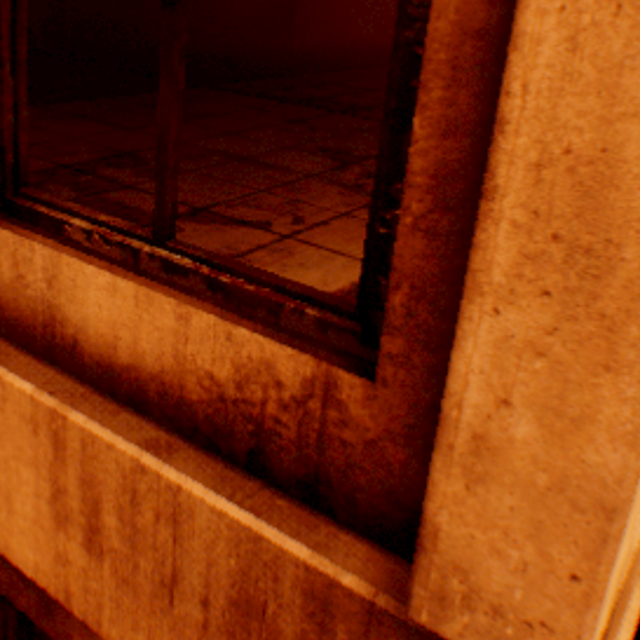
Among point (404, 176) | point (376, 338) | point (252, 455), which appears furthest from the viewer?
point (252, 455)

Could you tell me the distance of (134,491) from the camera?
1945mm

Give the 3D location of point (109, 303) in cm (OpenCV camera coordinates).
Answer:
(-58, -5, 198)

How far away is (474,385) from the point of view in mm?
1347

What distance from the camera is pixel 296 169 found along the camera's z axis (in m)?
4.89

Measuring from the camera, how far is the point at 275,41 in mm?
12542

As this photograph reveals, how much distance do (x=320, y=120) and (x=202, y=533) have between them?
17.3ft

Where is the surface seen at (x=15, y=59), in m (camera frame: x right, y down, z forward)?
(-0.89, -0.76, 2.01)

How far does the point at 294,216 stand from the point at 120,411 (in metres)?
2.13

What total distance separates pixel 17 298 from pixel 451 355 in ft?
4.69

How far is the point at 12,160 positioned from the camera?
2.14 metres

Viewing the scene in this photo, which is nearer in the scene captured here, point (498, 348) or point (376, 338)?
point (498, 348)

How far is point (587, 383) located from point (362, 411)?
528mm

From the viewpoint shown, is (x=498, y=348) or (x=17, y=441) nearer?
(x=498, y=348)

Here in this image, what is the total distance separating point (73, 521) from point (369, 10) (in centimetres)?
1498

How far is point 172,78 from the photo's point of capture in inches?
68.3

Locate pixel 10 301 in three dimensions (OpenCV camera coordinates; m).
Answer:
(-0.96, -0.06, 2.23)

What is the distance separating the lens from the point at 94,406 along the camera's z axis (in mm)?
2039

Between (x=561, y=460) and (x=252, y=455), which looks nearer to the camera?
(x=561, y=460)

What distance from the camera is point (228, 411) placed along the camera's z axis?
187 centimetres

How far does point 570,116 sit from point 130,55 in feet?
31.9

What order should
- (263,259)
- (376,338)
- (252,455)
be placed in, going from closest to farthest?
(376,338) < (252,455) < (263,259)

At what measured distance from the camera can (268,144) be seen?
18.1 feet
